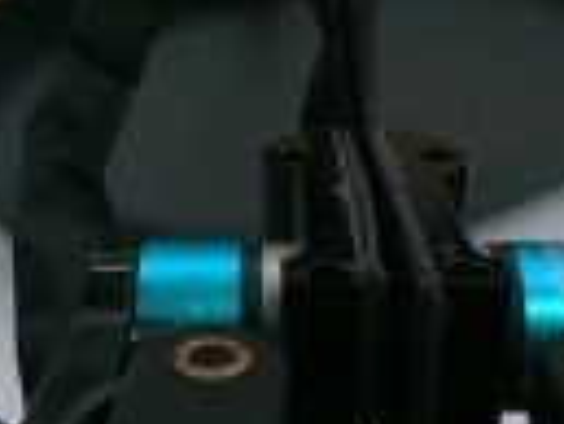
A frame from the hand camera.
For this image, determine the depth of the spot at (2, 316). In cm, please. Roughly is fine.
Approximately 25 centimetres.
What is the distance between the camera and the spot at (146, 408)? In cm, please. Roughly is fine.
Looks like 7 centimetres.
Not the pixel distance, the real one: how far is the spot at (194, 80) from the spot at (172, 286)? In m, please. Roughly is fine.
I'd say 0.27 metres.
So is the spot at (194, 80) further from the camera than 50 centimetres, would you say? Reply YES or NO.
NO
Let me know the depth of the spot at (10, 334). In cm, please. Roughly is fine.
Close to 24 centimetres.
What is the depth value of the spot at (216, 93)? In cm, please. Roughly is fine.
Maybe 34 centimetres.
